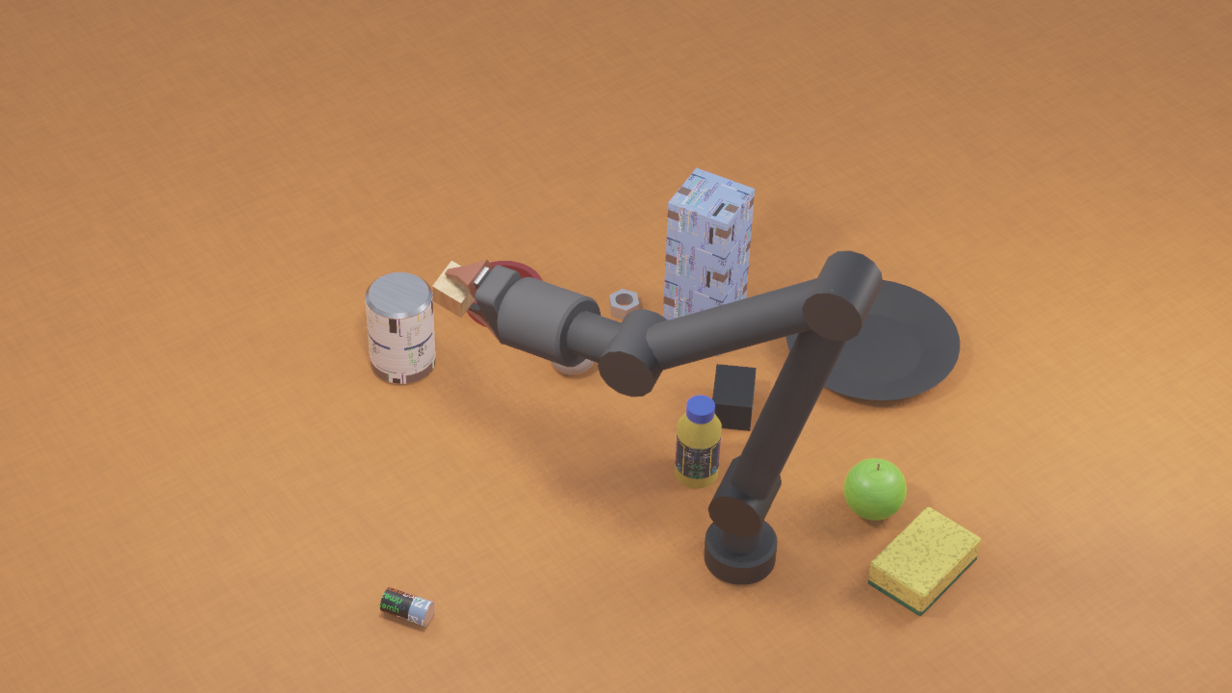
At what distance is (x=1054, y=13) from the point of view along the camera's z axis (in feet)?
10.407

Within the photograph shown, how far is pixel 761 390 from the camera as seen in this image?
2.658 metres

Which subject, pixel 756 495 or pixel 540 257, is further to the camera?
pixel 540 257

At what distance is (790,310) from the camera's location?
216.9 cm

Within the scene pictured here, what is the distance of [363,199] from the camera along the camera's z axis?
287.6 cm

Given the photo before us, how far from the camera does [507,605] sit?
2.431 m

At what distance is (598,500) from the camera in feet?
8.322

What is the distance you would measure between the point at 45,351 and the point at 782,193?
90.0 centimetres

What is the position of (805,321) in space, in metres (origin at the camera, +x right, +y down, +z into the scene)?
(0.174, -0.023, 2.170)

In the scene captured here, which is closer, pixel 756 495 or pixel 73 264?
pixel 756 495

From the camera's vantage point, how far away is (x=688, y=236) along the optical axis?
2.594m

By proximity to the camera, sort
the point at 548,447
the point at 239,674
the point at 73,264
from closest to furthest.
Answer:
the point at 239,674 → the point at 548,447 → the point at 73,264

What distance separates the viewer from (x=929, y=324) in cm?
272.2

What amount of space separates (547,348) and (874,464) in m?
0.426

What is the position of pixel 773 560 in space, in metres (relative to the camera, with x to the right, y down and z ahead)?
(0.163, 0.222, 2.455)

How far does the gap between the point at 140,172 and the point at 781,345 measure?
825mm

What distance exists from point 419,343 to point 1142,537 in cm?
81.1
